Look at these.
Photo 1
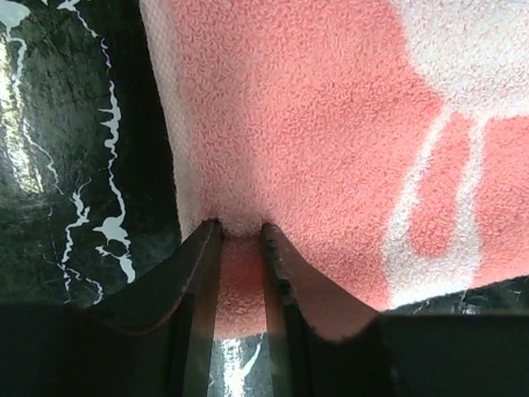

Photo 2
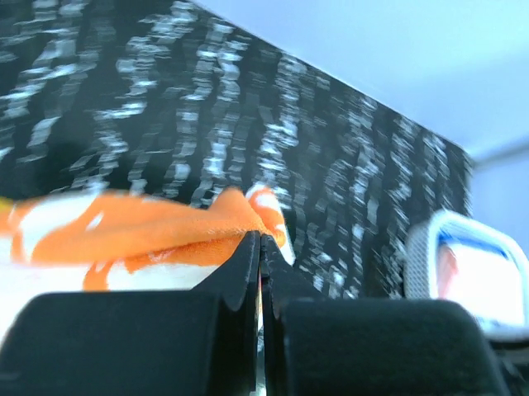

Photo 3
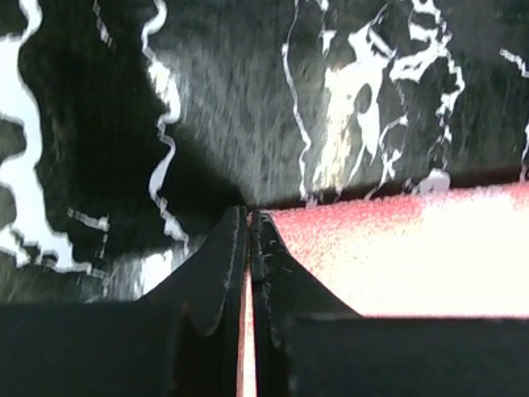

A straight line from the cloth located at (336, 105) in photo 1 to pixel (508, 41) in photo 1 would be 5.6 centimetres long.
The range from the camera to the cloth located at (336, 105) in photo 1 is 13.7 centimetres.
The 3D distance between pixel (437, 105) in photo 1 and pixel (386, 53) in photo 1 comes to 2.6 centimetres.
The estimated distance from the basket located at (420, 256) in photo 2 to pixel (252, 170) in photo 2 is 37.5 centimetres.
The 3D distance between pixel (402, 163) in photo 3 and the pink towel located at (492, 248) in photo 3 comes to 4.7 centimetres.
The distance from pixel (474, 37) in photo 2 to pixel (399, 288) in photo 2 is 50.4 centimetres.
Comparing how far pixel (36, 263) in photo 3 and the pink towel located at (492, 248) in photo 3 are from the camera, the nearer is pixel (36, 263) in photo 3.
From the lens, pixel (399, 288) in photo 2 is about 67.7 centimetres away.
